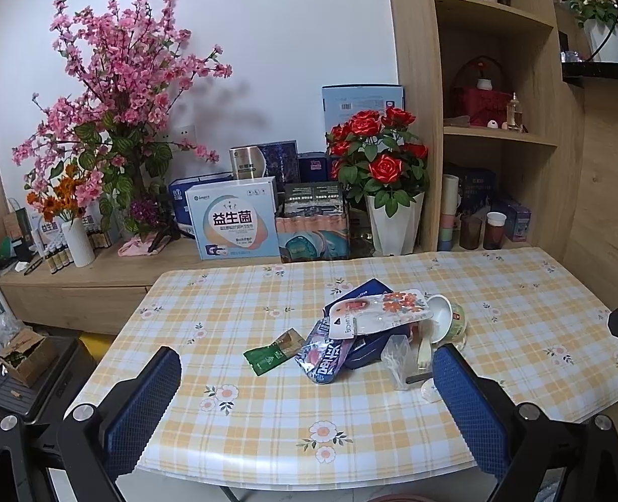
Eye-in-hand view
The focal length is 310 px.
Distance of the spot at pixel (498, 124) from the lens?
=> roughly 32.3in
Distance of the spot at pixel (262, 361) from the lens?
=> roughly 20.3in
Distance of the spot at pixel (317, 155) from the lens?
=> roughly 40.9in
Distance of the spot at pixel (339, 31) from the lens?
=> roughly 35.4in
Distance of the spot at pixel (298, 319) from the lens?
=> roughly 24.9in
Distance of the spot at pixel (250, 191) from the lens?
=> roughly 34.6in
